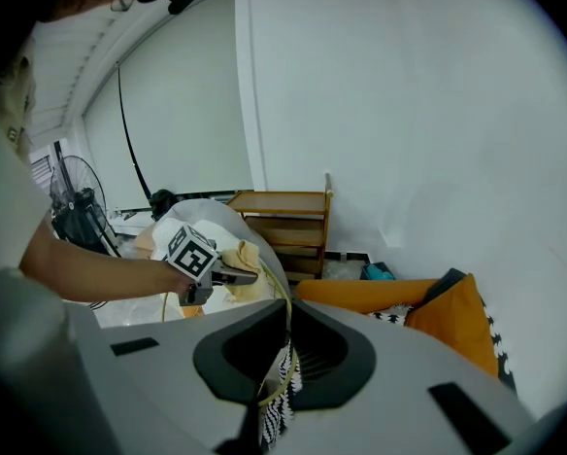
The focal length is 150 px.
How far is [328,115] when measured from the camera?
28.77 inches

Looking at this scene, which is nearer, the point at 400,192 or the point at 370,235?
the point at 400,192

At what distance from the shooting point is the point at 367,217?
3.476 feet

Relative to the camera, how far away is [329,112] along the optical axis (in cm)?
71.9

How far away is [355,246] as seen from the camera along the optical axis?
1249mm

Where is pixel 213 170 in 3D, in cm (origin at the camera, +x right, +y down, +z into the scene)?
(-69.4, -55.4, 132.1)

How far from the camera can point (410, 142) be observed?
0.672 m

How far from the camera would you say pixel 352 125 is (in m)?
0.733

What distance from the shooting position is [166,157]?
1.314 metres

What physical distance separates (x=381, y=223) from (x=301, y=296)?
0.922m

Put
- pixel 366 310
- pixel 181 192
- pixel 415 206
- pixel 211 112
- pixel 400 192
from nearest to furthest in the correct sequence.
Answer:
1. pixel 366 310
2. pixel 415 206
3. pixel 400 192
4. pixel 211 112
5. pixel 181 192

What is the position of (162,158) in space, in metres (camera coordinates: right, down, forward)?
(-1.394, -0.777, 1.335)

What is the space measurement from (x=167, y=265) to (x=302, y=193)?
2.924ft

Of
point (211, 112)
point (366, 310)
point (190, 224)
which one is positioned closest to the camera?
point (366, 310)

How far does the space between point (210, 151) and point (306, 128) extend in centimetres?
91.8

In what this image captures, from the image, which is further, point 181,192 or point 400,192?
point 181,192

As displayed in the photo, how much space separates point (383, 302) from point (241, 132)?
144.0cm

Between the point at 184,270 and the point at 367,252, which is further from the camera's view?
the point at 367,252

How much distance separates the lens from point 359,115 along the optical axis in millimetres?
686

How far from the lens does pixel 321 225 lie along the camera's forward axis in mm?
1063

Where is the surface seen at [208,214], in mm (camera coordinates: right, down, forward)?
(-328, -57, 604)

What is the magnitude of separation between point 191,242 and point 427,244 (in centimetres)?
108.5

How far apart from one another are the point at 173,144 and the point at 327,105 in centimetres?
150.3
